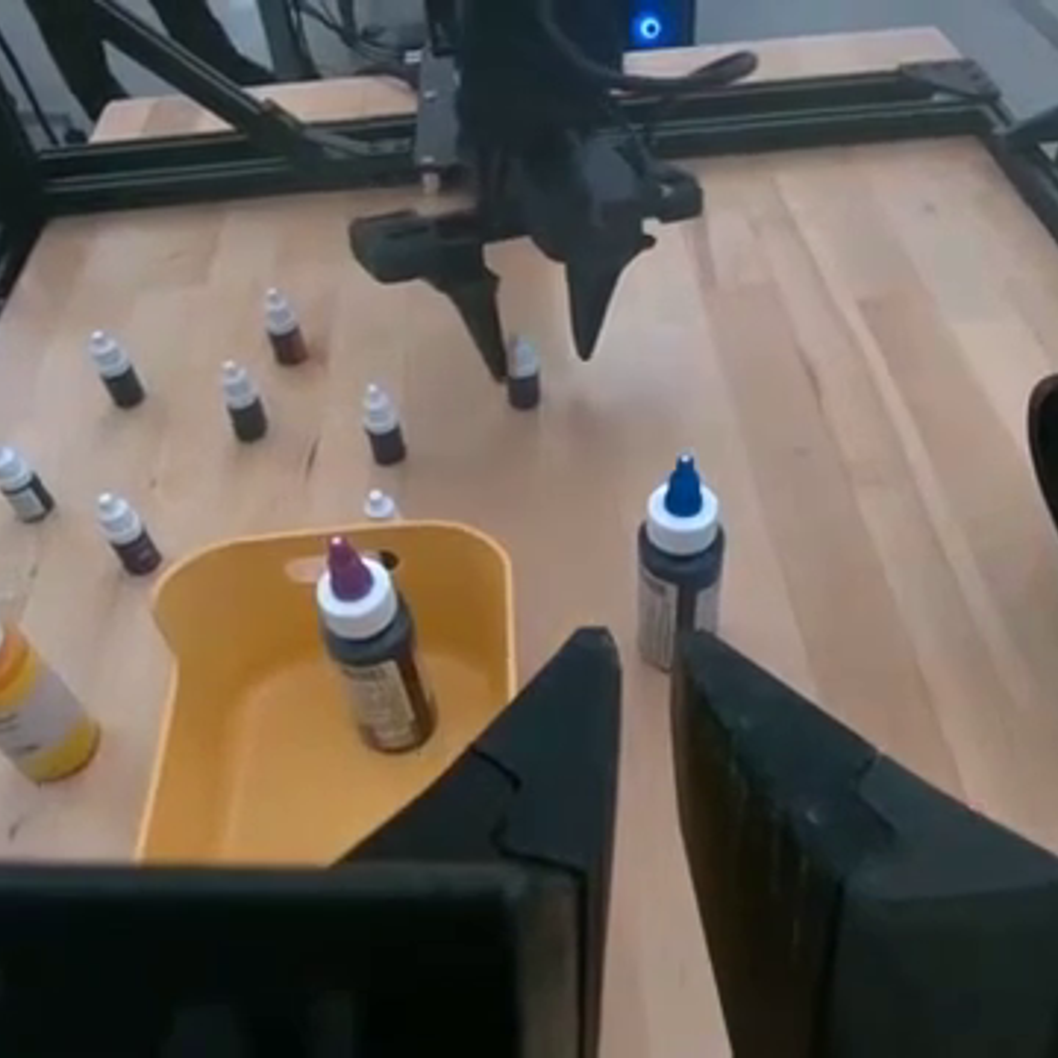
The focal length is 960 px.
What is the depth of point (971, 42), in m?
2.81
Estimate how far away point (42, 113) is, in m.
0.72
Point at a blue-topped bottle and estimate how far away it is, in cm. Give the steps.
Position in the image: (680, 539)
Endpoints: (639, 561), (721, 561)
Apparent size = 721 - 639 = 82 px
Physical size: about 3.2 cm
Distance = focal length * physical size / apparent size = 960 * 3.2 / 82 = 37.5 cm
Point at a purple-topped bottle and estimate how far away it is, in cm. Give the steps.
Position in the image: (360, 601)
Endpoints: (332, 657), (413, 630)
Apparent size = sqrt((413 - 332)^2 + (657 - 630)^2) = 85 px
Physical size: about 3.2 cm
Distance = focal length * physical size / apparent size = 960 * 3.2 / 85 = 36.1 cm
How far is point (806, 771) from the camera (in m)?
0.07
